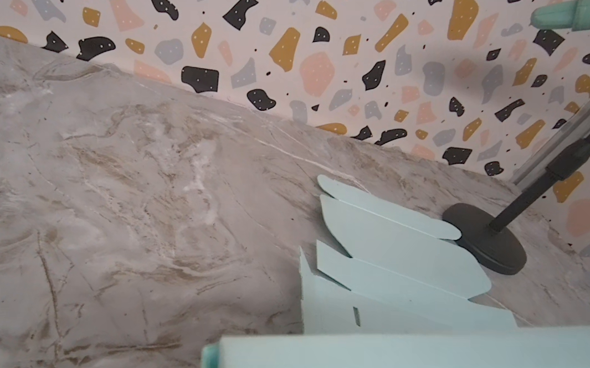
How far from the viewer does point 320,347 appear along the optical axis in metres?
0.072

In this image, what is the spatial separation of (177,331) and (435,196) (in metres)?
0.478

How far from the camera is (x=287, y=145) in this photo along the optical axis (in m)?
0.539

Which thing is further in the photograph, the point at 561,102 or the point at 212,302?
the point at 561,102

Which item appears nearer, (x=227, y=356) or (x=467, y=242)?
(x=227, y=356)

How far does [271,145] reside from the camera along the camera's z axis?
519 mm

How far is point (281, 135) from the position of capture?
550 mm

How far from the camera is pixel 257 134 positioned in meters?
0.523

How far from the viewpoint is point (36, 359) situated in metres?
0.188

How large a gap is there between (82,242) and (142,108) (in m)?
0.217

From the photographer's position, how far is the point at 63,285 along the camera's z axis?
0.761ft

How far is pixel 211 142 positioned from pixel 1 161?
8.95 inches

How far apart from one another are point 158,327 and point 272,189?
227 mm

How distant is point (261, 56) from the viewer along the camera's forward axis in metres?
0.581

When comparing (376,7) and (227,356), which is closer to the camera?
(227,356)

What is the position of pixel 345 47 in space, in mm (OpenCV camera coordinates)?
(64, -179, 614)

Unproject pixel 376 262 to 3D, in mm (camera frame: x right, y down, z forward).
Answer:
(83, 81, 419)

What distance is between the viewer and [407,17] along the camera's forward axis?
61.8 centimetres

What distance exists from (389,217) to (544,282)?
24.1 centimetres

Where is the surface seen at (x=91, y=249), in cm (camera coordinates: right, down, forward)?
(-16.0, 4.7, 26.6)

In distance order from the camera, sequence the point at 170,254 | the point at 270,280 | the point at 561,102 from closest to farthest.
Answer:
the point at 170,254 → the point at 270,280 → the point at 561,102

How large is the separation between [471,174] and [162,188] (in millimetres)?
599

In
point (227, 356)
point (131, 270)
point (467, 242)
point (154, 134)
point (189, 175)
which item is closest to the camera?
point (227, 356)
